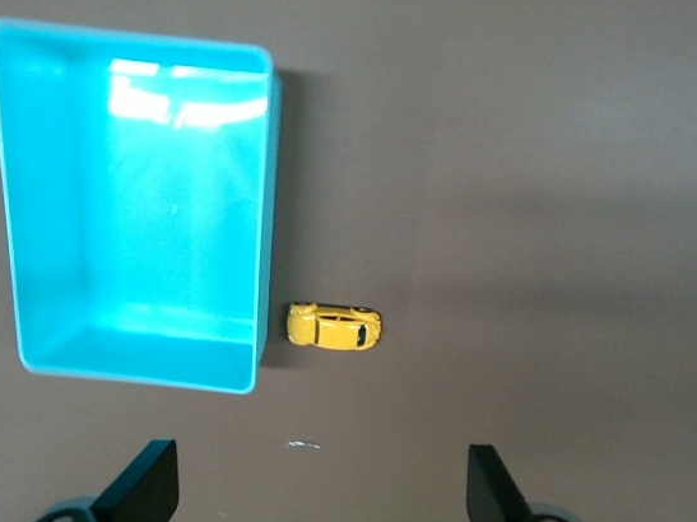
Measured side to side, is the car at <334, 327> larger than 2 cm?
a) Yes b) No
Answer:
a
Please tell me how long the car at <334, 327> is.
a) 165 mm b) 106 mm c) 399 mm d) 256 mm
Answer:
b
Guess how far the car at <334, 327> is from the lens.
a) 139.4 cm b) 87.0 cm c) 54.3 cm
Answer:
c
